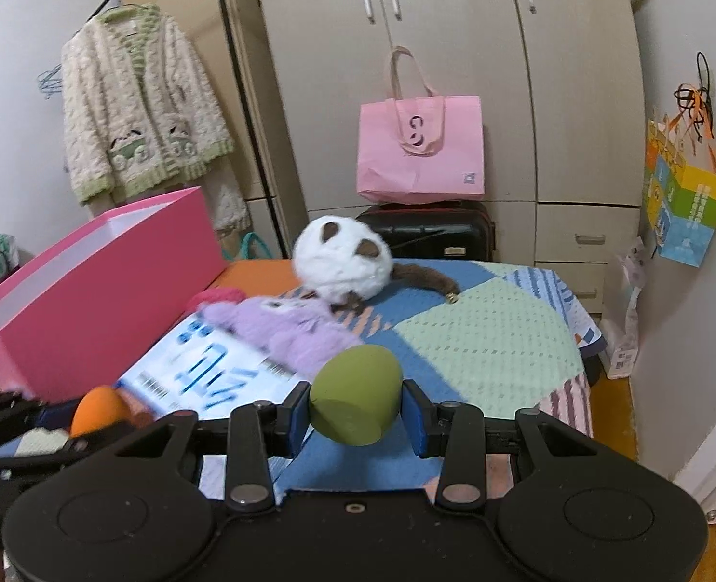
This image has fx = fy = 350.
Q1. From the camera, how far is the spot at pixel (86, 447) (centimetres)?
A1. 14.2 cm.

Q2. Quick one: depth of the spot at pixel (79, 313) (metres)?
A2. 0.226 m.

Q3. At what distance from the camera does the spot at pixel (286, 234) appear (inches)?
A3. 53.7 in.

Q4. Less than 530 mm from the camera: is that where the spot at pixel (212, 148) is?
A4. No.

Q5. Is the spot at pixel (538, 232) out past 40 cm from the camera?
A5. Yes.

